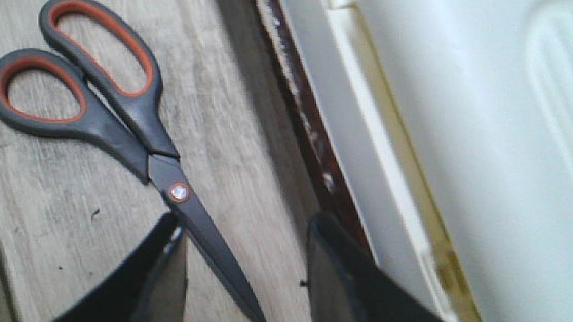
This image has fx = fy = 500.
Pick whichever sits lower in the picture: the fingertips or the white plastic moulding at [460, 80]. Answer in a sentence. In the picture, the fingertips appear lower than the white plastic moulding at [460, 80].
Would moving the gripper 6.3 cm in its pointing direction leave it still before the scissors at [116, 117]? Yep.
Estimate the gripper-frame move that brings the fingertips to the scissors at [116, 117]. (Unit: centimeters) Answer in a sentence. Move the gripper 7.1 cm to the left, 2.2 cm down and 14.1 cm forward.
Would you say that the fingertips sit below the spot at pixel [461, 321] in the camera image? Nope.
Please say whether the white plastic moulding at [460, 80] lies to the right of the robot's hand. Yep.
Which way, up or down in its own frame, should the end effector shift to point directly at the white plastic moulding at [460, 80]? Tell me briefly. The gripper should go up.
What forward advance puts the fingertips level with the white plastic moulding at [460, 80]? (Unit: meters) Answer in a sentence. The approach-axis offset between the TCP and the white plastic moulding at [460, 80] is 0.061 m.
